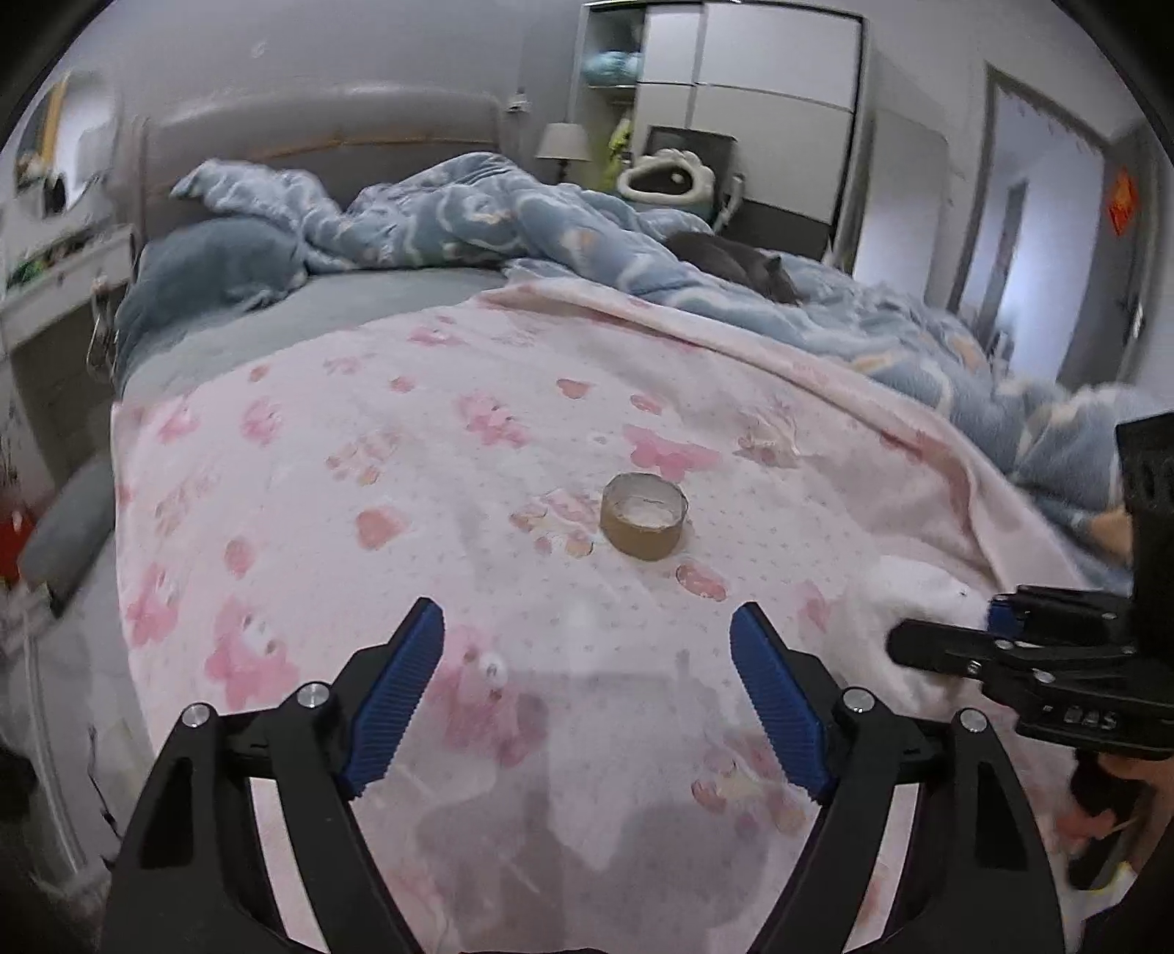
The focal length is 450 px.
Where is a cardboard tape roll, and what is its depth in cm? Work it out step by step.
Position in the image: (644, 516)
Opposite edges: (599, 508), (684, 524)
Apparent span = √((684 - 599)² + (524 - 508)²) = 86 px
Physical span ≈ 4.4 cm
Depth = focal length × physical span / apparent span = 450 × 4.4 / 86 = 23.0 cm
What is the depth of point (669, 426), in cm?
32.8
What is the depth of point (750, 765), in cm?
14.1
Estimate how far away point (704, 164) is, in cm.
157.6
